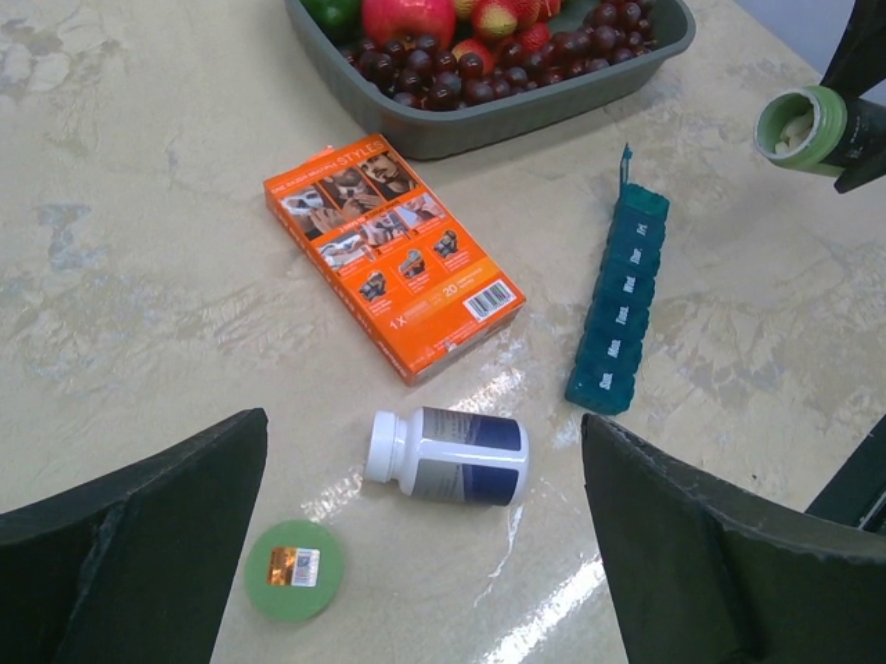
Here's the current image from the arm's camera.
front-most of the white bottle at (445, 455), the orange box at (413, 277): the white bottle
the white bottle at (445, 455) width, estimated: 4.8 cm
real length of the white bottle at (445, 455): 8.6 cm
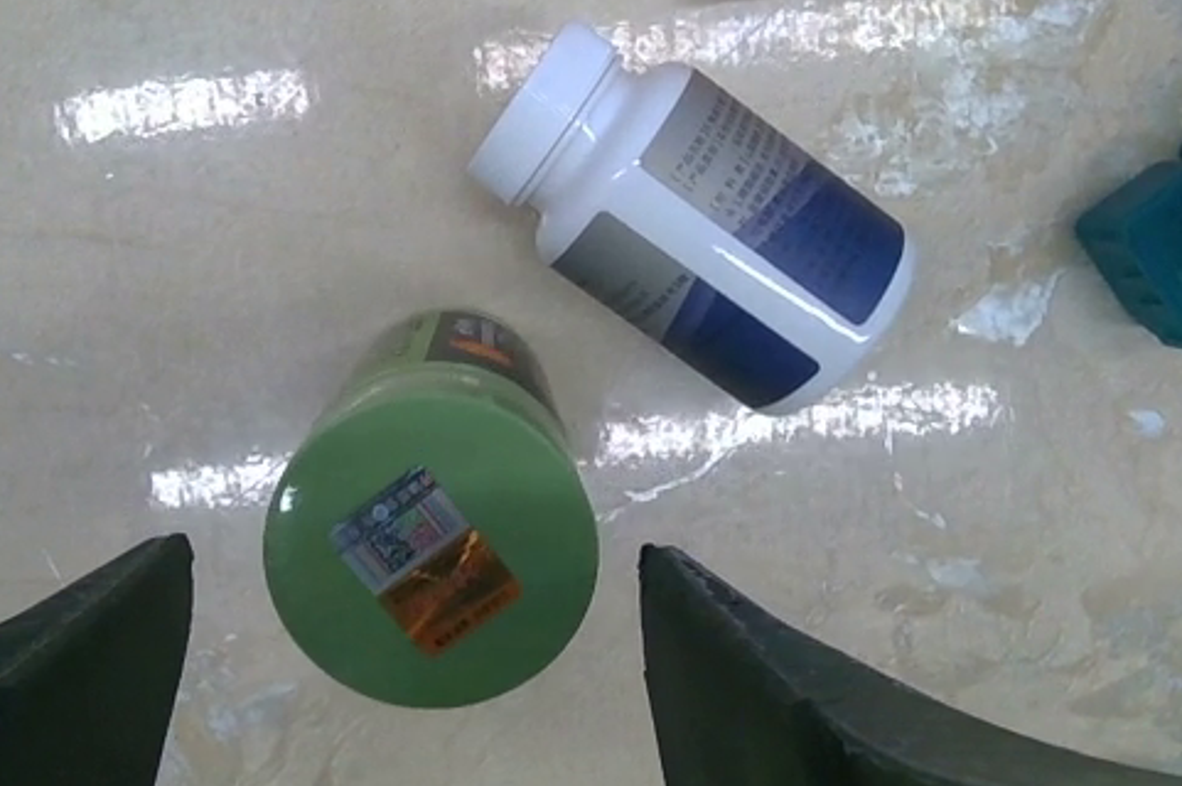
the pill bottle at (686, 214) width, estimated: 4.7 cm
real length of the pill bottle at (686, 214): 8.6 cm
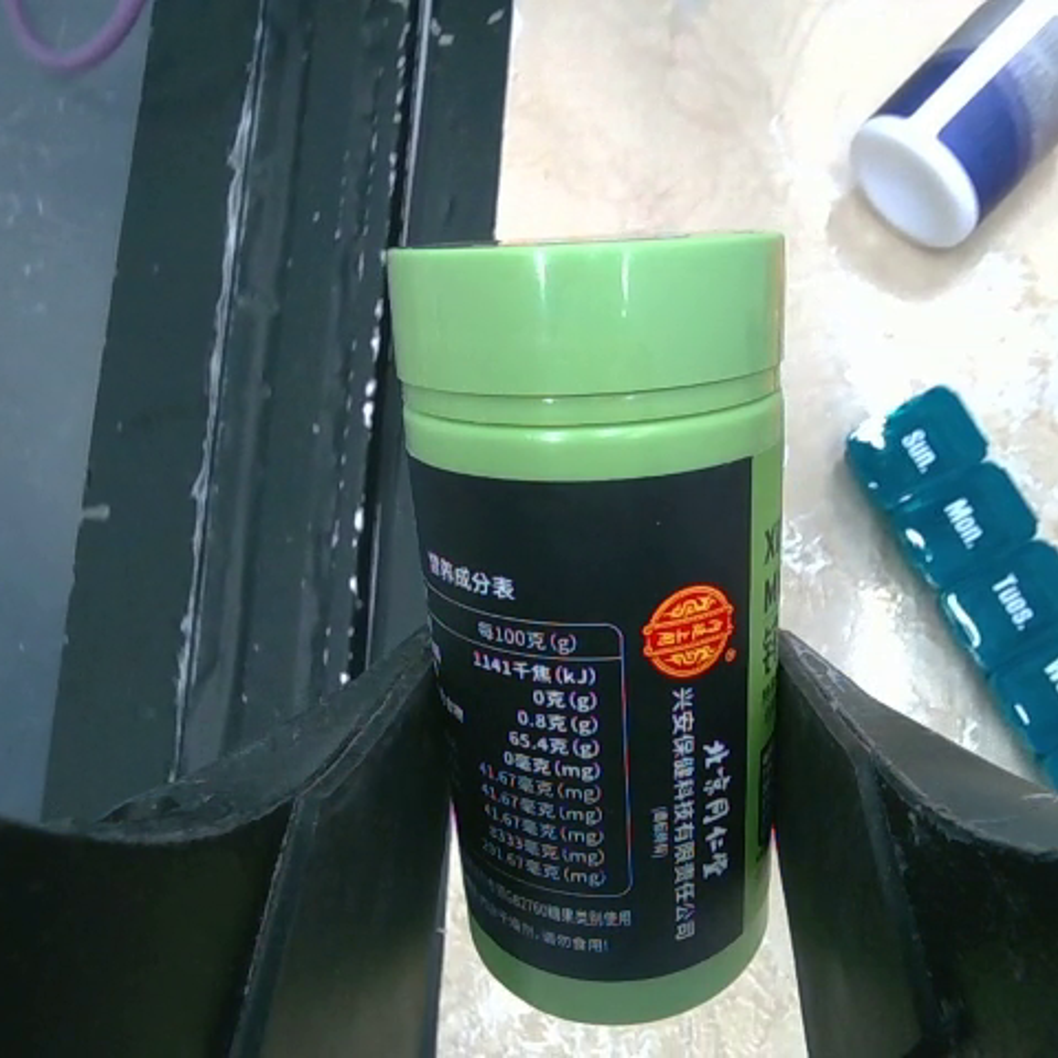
the green cap at (620, 314) width, estimated: 1.5 cm
real length of the green cap at (620, 314): 4.4 cm
